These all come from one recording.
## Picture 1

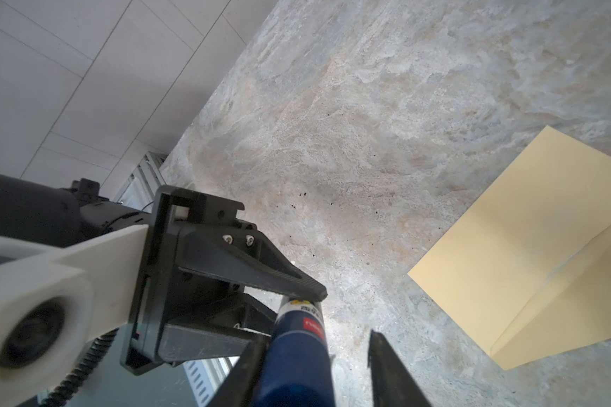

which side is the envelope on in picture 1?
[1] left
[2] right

2

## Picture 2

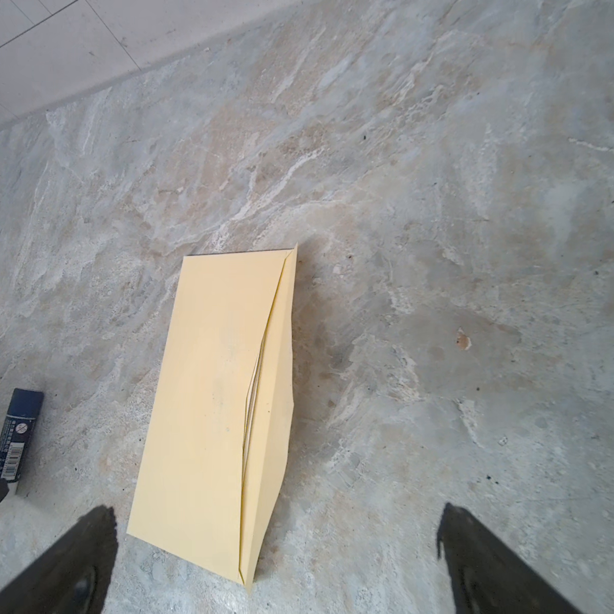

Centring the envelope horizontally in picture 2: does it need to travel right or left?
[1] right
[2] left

1

